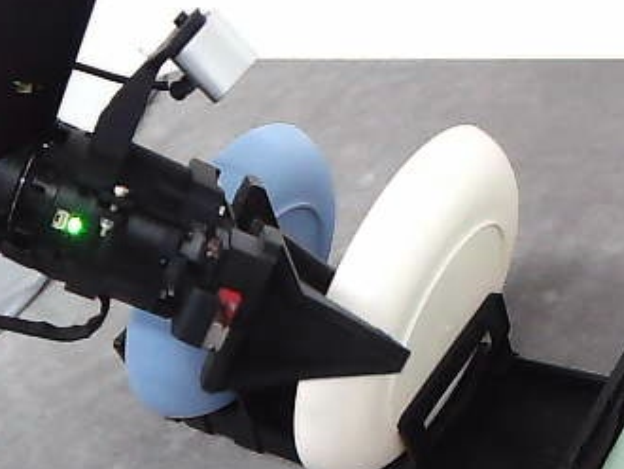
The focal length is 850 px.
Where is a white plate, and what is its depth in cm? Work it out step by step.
Pixel: (430, 250)
Opposite edges: (303, 464), (499, 147)
Size in the image = sqrt((499 - 303)^2 + (464 - 147)^2) = 373 px
Actual size ≈ 18.4 cm
Depth = focal length * actual size / size in the image = 850 * 18.4 / 373 = 41.9 cm
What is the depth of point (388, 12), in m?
0.879
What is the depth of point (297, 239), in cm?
53.2
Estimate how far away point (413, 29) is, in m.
0.875
